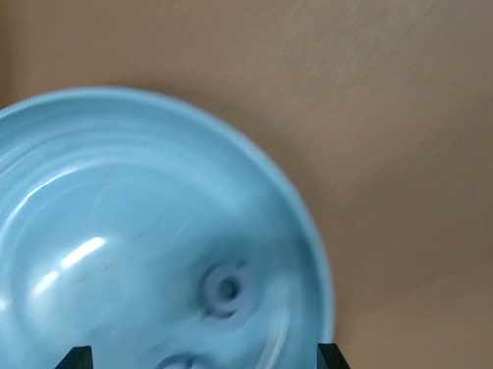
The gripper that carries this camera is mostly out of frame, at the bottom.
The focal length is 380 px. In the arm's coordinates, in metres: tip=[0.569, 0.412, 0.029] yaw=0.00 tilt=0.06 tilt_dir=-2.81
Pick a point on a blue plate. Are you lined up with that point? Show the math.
Blue plate: pixel (108, 219)
Where the gripper would land: (210, 327)
Offset right in the image ≈ -0.050 m
Offset up in the image ≈ 0.054 m
Image right, in the arm's axes = (cos(yaw), sin(yaw)) = (cos(0.00), sin(0.00)) = (1.000, 0.000)
Image up, in the arm's axes = (-sin(yaw), cos(yaw)) = (0.000, 1.000)
Move = offset right * image right + offset up * image up = -0.050 * (1.000, 0.000) + 0.054 * (0.000, 1.000) = (-0.050, 0.054) m
Target = tip + move = (0.569, 0.412) + (-0.050, 0.054) = (0.519, 0.466) m
Length of the move = sqrt((-0.050)^2 + 0.054^2) = 0.074 m
Lined up (within 0.02 m)? 0.074 >= 0.02, so no
